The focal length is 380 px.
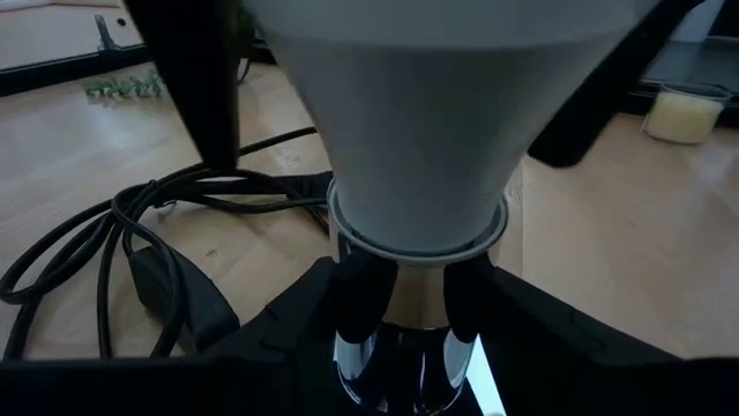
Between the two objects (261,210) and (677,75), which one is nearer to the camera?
(261,210)

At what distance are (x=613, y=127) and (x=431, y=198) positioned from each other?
14.88 inches

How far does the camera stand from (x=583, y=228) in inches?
8.56

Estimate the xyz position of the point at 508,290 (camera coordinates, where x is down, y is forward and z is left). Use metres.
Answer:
(0.018, 0.083, -0.030)

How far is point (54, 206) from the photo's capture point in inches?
8.30

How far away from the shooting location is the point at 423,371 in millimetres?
94

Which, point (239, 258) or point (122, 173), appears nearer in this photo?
point (239, 258)

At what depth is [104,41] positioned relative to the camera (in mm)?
441

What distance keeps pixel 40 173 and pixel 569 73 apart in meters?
0.307

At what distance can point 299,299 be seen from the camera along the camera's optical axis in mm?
79

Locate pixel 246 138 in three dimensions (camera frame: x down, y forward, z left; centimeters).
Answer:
(-5.9, 29.8, 10.0)

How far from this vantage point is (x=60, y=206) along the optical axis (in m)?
0.211

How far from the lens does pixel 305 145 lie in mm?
292

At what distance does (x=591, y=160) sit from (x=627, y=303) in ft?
0.530

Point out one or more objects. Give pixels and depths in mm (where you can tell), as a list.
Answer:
- chrome socket stem (397,335): 90 mm
- bulb (427,116): 51 mm
- black cord (105,280)

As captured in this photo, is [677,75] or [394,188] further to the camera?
[677,75]

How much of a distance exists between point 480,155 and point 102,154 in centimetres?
29.8

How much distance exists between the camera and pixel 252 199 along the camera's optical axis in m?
0.225
